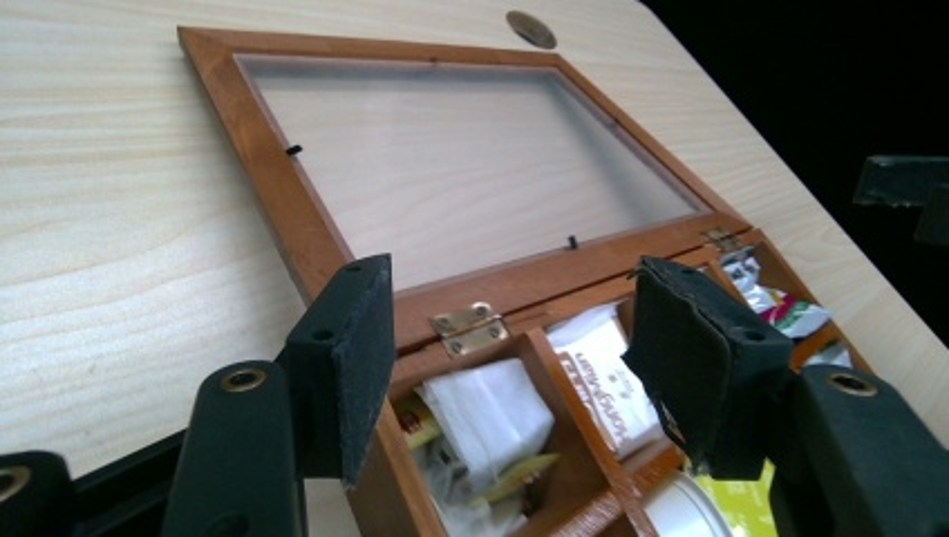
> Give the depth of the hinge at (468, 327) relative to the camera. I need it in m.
It's about 0.161 m away.
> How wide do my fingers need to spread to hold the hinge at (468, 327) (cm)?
The hinge at (468, 327): about 1.5 cm.
